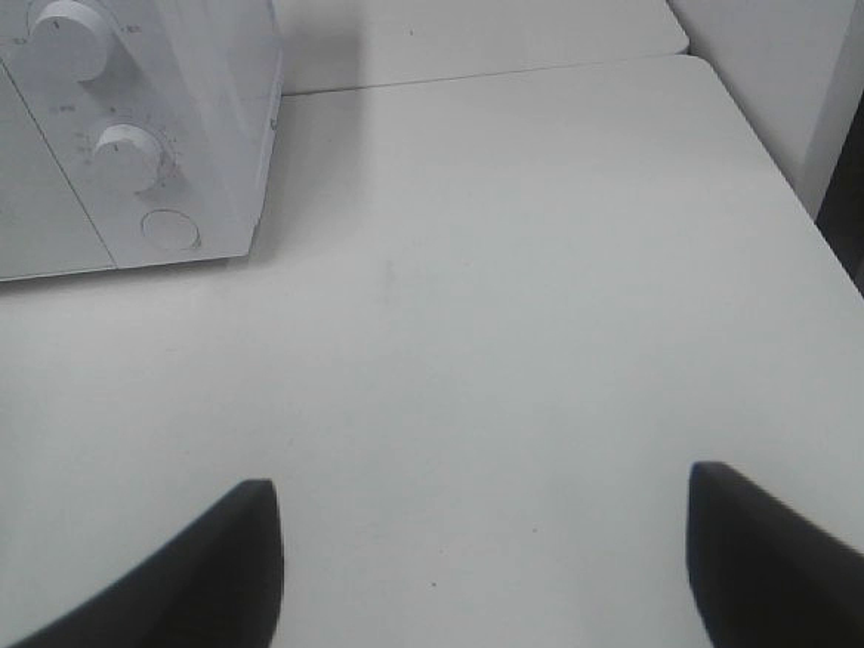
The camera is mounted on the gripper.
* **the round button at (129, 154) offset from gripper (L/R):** Left 20.2 centimetres.
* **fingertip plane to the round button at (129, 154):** 36.0 centimetres.
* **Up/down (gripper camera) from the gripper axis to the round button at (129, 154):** Up.
